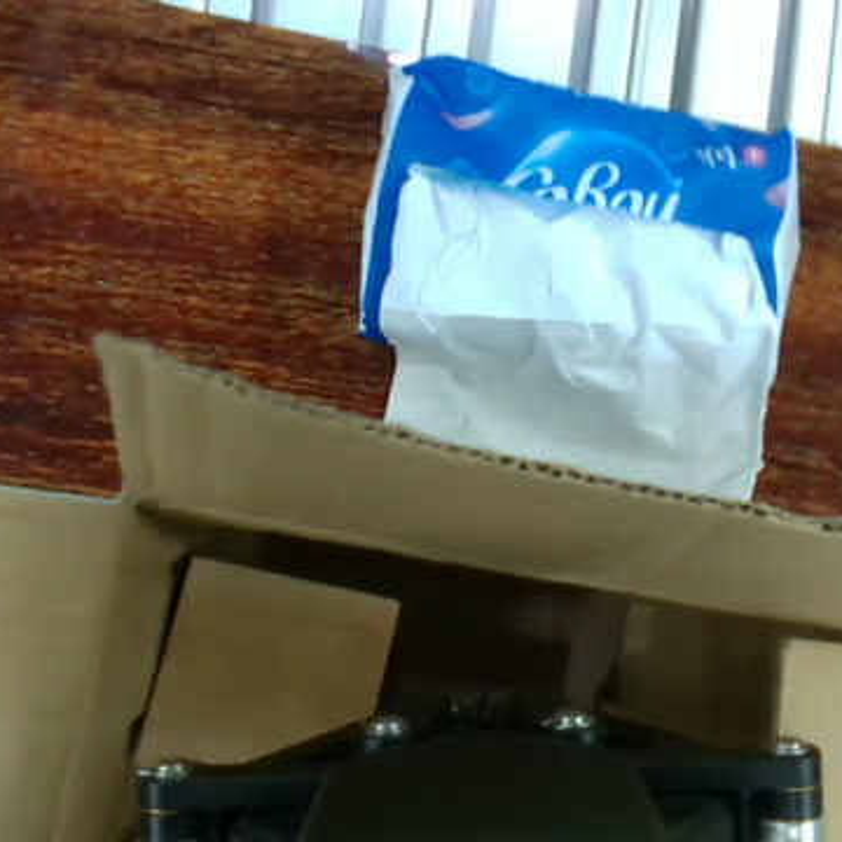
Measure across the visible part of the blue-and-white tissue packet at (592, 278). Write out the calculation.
True size ≈ 14.0 cm
Endpoints: (366, 238), (783, 313)
Size in pixels = √((783 - 366)² + (313 - 238)²) = 424 px
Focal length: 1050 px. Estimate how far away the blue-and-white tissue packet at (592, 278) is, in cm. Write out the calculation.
Distance = focal length × true size / size in pixels = 1050 × 14.0 / 424 = 34.7 cm
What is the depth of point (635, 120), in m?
0.360
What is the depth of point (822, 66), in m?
0.423
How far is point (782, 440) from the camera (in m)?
0.406
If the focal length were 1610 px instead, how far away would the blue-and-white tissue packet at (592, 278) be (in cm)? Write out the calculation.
Distance = focal length × true size / size in pixels = 1610 × 14.0 / 424 = 53.2 cm
